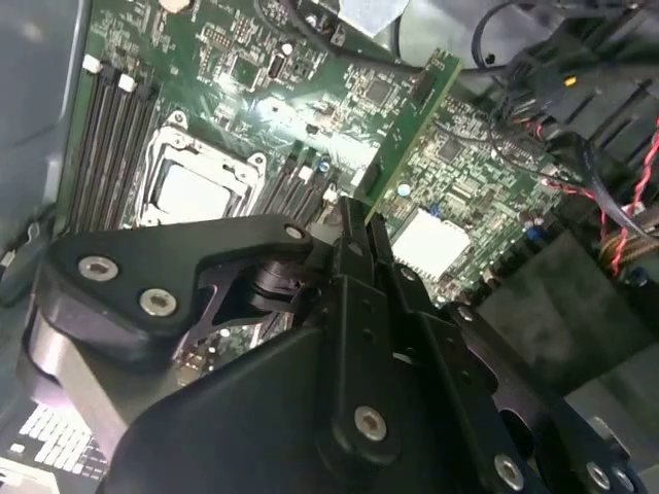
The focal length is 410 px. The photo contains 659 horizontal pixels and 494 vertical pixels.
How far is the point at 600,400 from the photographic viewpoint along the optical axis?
0.191 meters

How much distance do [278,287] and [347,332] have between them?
37 mm

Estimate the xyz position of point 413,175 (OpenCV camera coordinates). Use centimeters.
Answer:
(5.6, -4.5, 26.8)

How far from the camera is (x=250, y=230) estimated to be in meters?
0.109

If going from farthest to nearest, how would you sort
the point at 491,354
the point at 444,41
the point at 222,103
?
1. the point at 222,103
2. the point at 444,41
3. the point at 491,354

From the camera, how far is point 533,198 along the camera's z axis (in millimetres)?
270

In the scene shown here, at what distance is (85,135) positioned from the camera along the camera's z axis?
265mm

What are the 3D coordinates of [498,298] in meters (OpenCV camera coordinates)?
(0.116, 0.038, 0.277)

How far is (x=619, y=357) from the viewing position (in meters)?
0.189

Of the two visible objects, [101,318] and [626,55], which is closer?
[101,318]

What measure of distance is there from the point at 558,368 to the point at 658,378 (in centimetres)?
4.5

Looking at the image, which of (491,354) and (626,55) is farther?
(626,55)

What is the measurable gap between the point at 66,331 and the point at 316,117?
207mm

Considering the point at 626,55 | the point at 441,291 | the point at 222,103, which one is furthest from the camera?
the point at 441,291

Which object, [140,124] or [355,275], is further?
[140,124]

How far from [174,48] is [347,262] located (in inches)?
7.41

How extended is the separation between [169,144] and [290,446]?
24.0 cm

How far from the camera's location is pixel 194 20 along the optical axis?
0.225 metres

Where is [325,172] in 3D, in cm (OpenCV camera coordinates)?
(-0.1, -4.6, 26.3)

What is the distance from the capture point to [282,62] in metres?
0.234

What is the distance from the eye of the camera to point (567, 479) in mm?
80

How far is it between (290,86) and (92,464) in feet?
0.936

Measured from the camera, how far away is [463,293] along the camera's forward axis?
316 millimetres
